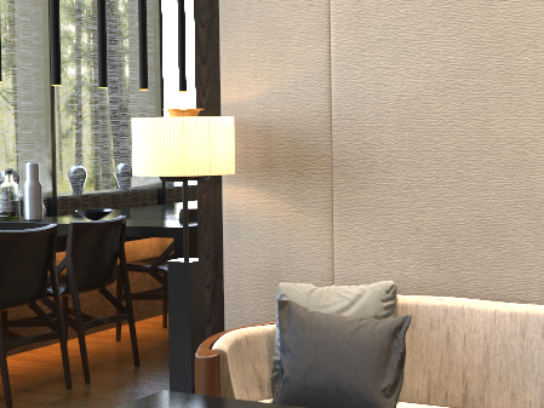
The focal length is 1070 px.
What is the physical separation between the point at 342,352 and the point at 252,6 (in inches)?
56.3

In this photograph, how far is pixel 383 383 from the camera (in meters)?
3.35

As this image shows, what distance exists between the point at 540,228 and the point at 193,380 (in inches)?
53.2

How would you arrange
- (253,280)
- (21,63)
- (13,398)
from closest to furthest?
(253,280), (13,398), (21,63)

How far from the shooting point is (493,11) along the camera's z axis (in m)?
3.64

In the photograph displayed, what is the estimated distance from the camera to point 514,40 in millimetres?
3611

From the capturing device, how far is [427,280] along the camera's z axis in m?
3.82

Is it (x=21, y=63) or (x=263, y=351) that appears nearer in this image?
(x=263, y=351)

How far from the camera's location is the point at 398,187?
12.6 feet

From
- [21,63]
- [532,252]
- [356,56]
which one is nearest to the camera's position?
[532,252]

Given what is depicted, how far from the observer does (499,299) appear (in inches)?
146

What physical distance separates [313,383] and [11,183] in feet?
11.7

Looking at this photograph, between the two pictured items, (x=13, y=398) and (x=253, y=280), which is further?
(x=13, y=398)

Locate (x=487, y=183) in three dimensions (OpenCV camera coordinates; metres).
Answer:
(0.74, -0.07, 3.69)

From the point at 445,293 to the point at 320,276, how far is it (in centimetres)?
49

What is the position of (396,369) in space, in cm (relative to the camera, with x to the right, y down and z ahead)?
(39, 52, 336)

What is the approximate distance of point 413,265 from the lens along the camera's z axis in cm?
384

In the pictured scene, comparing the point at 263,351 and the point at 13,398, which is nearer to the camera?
the point at 263,351

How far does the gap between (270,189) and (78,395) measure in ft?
5.84

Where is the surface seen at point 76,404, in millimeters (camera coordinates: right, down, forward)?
(-914, 941, 5060)

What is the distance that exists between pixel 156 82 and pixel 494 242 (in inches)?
248

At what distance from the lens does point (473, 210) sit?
12.2ft

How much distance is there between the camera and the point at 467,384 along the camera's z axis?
11.6ft
